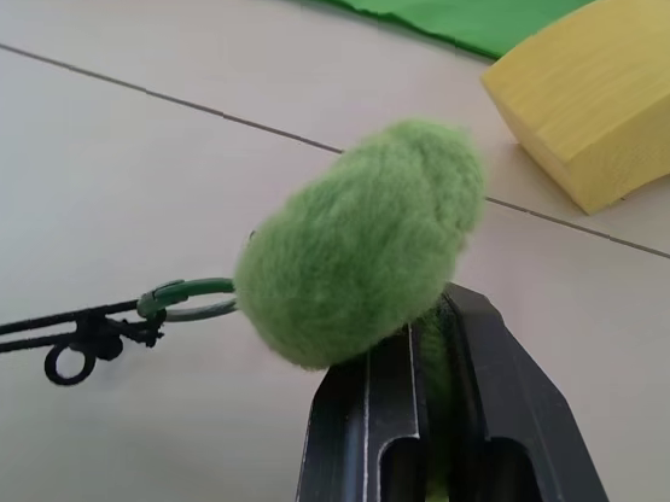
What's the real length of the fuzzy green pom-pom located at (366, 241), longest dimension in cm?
Estimated 4.1 cm.
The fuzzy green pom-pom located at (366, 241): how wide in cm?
Approximately 2.5 cm.
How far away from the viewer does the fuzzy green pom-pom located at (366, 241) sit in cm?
The camera is 6.3 cm from the fuzzy green pom-pom located at (366, 241).
